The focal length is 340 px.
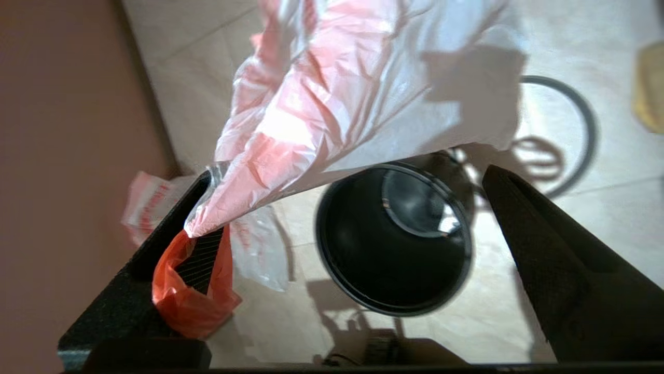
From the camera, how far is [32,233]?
0.665 m

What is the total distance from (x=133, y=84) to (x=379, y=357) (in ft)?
3.228

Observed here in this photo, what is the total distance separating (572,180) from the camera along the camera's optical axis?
636 millimetres

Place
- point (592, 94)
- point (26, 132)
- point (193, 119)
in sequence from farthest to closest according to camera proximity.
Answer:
point (193, 119) → point (26, 132) → point (592, 94)

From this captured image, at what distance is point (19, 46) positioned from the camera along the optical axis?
729 mm

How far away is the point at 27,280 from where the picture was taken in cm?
64.1

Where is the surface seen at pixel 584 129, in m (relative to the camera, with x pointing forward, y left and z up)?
(0.611, -0.470, 0.108)

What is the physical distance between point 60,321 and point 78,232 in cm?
18.4

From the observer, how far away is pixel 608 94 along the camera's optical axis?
588mm

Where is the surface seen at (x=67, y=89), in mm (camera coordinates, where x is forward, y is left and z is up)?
(794, 625, 233)

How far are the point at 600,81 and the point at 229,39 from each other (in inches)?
32.18

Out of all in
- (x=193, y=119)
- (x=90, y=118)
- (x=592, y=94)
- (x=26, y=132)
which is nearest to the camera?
(x=592, y=94)

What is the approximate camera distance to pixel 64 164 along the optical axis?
0.747m

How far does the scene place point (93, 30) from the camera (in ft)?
2.927

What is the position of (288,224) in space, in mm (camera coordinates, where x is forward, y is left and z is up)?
(909, 114, -98)

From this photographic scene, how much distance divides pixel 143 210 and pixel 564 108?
961mm

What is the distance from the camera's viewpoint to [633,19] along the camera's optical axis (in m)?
0.555

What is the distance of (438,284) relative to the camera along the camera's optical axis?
558mm

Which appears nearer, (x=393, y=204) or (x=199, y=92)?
(x=393, y=204)

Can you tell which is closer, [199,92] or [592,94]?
[592,94]

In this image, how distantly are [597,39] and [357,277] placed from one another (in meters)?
0.594

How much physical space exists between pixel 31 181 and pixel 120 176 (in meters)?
0.188

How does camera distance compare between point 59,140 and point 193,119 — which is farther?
point 193,119
